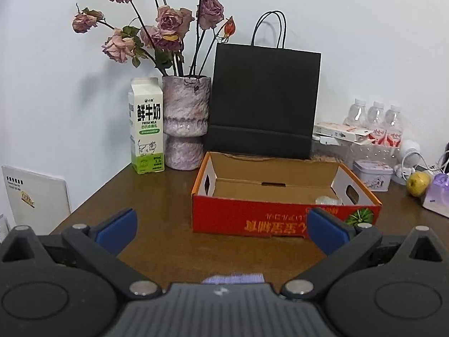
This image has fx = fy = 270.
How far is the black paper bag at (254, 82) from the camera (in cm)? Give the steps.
True size ≈ 24.8 cm
Opposite edges: (213, 77), (317, 90)
Size in pixels = sqrt((317 - 213)^2 + (90 - 77)^2) = 105 px
Depth = focal length * true size / size in pixels = 270 * 24.8 / 105 = 63.8 cm
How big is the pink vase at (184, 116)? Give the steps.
True size ≈ 23.4 cm
Opposite edges: (183, 169), (186, 77)
Size in pixels = sqrt((186 - 183)^2 + (169 - 77)^2) = 92 px
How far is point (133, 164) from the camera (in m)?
0.664
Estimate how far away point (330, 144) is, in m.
0.621
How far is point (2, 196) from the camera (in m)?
0.958
